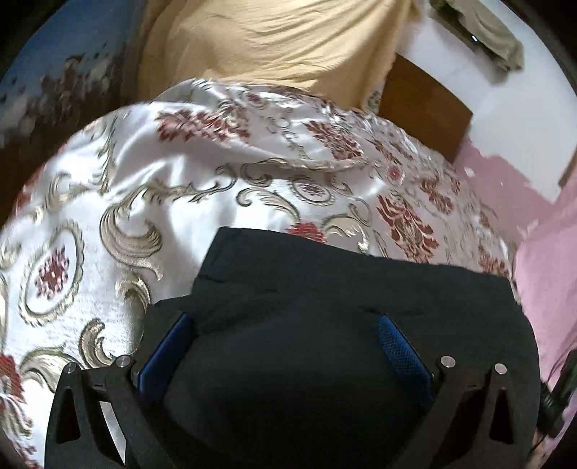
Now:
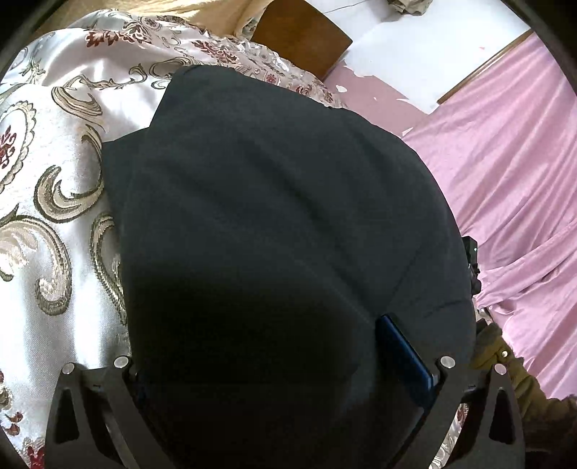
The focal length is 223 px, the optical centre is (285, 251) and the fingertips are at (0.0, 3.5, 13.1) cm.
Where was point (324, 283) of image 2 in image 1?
out of view
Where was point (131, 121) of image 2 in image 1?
[197, 255]
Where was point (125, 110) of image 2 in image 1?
[194, 237]
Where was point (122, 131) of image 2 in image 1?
[181, 275]
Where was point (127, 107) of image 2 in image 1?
[196, 232]
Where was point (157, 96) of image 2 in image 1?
[236, 218]
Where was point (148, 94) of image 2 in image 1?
[226, 214]
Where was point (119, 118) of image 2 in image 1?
[183, 250]
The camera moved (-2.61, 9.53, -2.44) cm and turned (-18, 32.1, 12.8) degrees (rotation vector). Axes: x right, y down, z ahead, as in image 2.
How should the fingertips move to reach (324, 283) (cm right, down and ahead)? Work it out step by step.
In image 1: out of view, so can't triangulate
Depth ≈ 9.7 cm
Right of the camera = (x - centre x) * depth / focal length = (324 - 285) * 9.7 / 223 = 1.7 cm
Down from the camera = (y - centre y) * depth / focal length = (283 - 251) * 9.7 / 223 = 1.4 cm
Offset = (right, down, depth) - fingertips = (1.7, 1.4, 9.7) - (0.0, 3.5, 13.1) = (1.7, -2.1, -3.4) cm
Would the fingertips close on that exact spot? no
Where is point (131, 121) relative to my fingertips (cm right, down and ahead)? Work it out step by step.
In image 1: (197, 255)
Lens distortion: too large to triangulate
Depth ≈ 12.8 cm
Right of the camera ≈ -12.8 cm
Down from the camera ≈ -10.9 cm
Offset = (right, down, depth) - fingertips = (-12.8, -10.9, 12.8) - (0.0, 3.5, 13.1) = (-12.8, -14.4, -0.3) cm
Would the fingertips close on that exact spot? no
